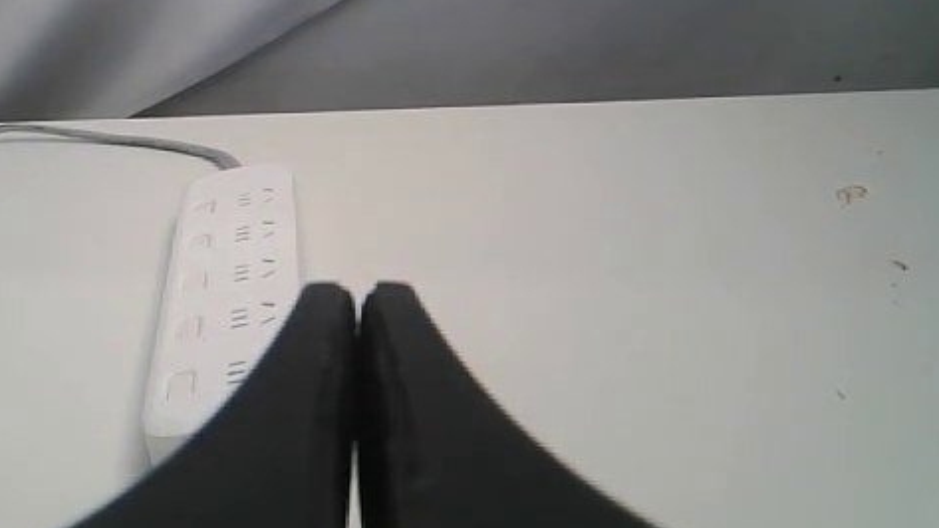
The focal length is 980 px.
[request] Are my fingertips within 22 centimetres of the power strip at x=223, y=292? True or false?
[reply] false
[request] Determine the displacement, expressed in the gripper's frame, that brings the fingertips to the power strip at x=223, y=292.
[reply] left 6.1 centimetres; down 18.3 centimetres; forward 34.6 centimetres
